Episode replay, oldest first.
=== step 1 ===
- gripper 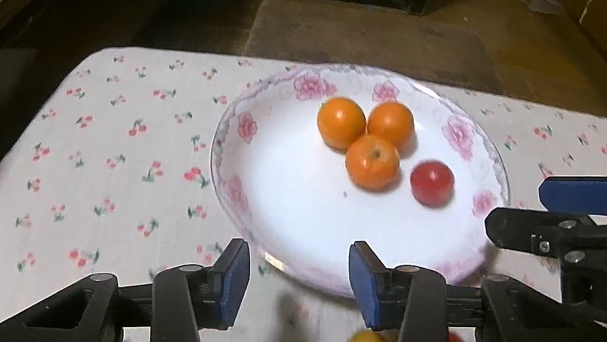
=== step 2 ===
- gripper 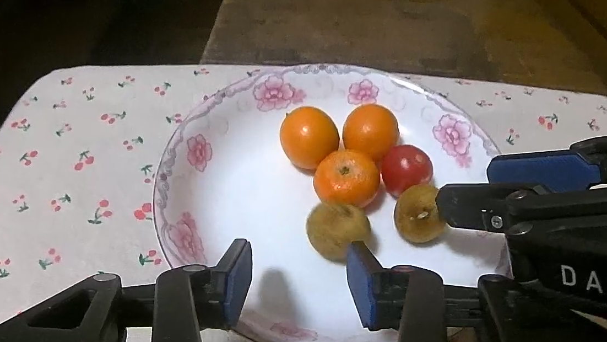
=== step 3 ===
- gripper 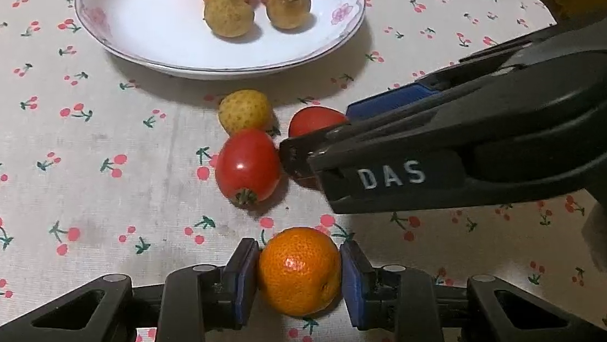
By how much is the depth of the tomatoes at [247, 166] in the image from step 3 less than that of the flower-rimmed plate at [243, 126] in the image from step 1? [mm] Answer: 93mm
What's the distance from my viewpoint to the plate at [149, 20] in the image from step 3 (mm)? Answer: 240mm
